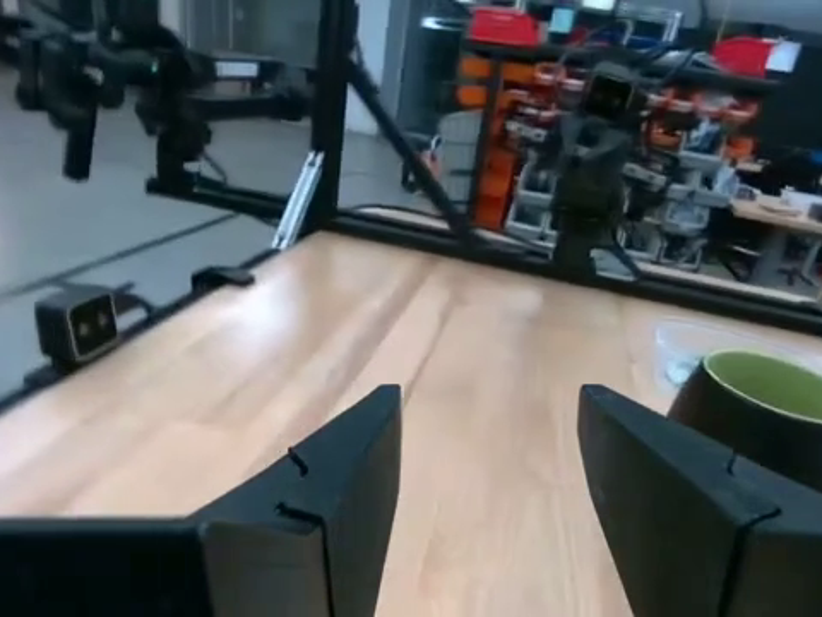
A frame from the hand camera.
- Along the approach axis only, how far from the fingertips to the mug located at x=821, y=431 (cm)?
- 14.1 cm
- If I wanted my jaws lined up with the mug located at x=821, y=431, how far would I slide sideways (cm)?
- 18.2 cm right
- In the camera on the hand, the mug located at x=821, y=431 is how much up or down from the gripper center line (cm)?
- 9.6 cm down
